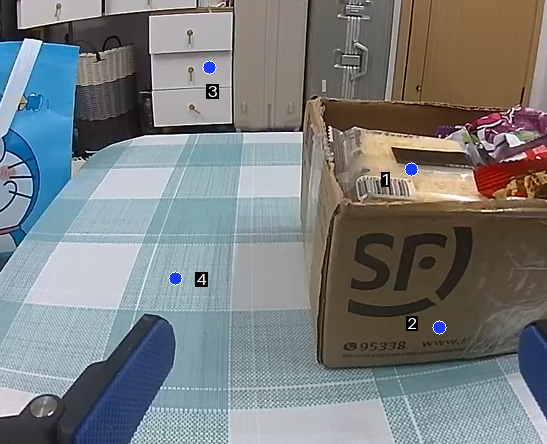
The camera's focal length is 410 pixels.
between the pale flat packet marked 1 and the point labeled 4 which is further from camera The point labeled 4
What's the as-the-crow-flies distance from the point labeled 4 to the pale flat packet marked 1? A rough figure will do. About 0.19 meters
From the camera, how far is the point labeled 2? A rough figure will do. About 0.20 meters
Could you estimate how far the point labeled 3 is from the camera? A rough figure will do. About 1.69 meters
